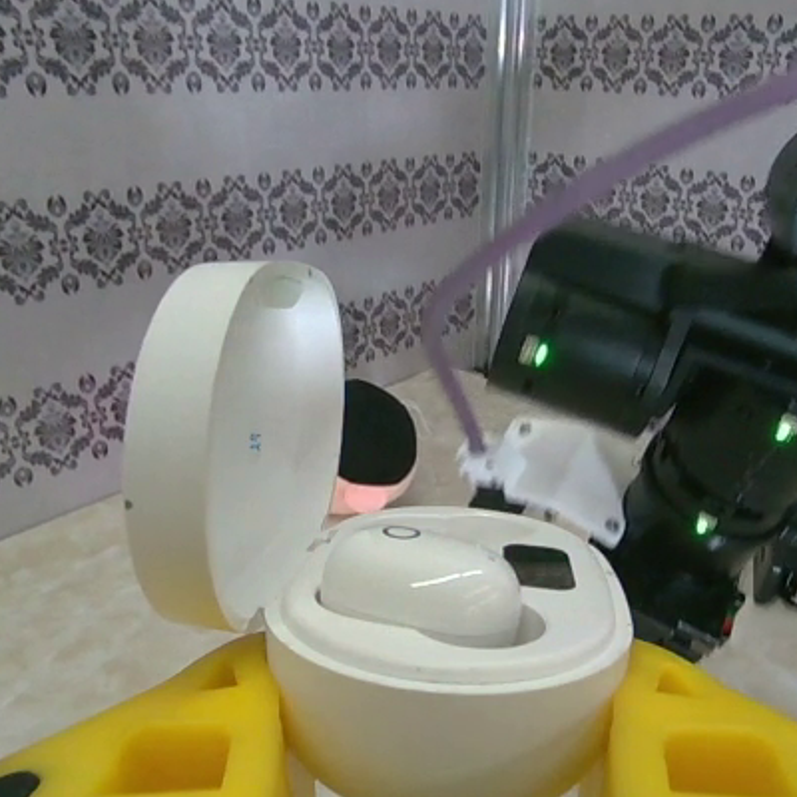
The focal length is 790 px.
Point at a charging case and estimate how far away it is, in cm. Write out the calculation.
Location: (419, 726)
Edge pixels: (142, 348), (575, 784)
Size in pixels = √((575 − 142)² + (784 − 348)²) = 614 px
Actual size ≈ 5.7 cm
Depth = focal length × actual size / size in pixels = 790 × 5.7 / 614 = 7.3 cm
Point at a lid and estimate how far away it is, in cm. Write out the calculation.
Location: (234, 423)
Edge pixels: (215, 626), (248, 264)
Size in pixels = √((248 − 215)² + (626 − 264)²) = 364 px
Actual size ≈ 3.6 cm
Depth = focal length × actual size / size in pixels = 790 × 3.6 / 364 = 7.8 cm
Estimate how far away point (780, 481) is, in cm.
26.8
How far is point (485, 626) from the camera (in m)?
0.075
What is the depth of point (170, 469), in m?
0.067
